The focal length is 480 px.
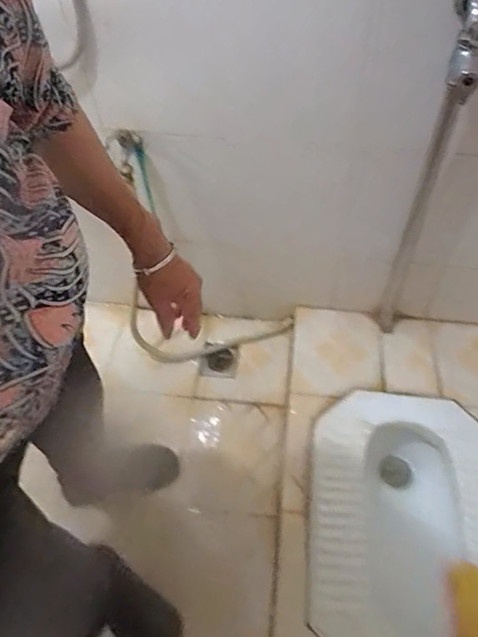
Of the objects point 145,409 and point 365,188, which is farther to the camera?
point 145,409

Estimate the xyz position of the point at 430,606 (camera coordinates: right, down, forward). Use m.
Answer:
(0.367, 0.519, 1.006)

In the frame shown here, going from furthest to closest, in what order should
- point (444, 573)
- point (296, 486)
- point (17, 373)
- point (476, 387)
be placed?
point (476, 387) → point (296, 486) → point (444, 573) → point (17, 373)

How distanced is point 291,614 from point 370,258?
2.476 feet

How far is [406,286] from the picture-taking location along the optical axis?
1229 millimetres

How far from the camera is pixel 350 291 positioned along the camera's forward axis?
50.79 inches

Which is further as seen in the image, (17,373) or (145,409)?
(145,409)

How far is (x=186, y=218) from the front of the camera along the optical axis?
1162 mm

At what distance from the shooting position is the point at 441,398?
125.9cm

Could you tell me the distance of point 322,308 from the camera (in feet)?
4.457

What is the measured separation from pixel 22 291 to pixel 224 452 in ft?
3.628

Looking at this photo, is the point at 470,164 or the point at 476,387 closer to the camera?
the point at 470,164

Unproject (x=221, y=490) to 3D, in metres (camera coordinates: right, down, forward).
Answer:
(-0.034, 0.388, 1.259)

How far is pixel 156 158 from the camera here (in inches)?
37.64

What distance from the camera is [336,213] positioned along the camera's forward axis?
1125 mm

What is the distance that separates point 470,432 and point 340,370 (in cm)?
34.5

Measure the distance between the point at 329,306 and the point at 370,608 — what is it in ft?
2.165

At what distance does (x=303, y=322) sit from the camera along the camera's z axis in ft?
4.394

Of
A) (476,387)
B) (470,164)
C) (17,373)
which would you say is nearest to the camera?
(17,373)

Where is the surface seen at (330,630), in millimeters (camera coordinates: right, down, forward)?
(177, 555, 1017)

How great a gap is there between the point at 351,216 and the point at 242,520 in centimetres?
74.9

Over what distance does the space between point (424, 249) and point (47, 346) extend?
1.060 meters

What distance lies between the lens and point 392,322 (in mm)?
1339
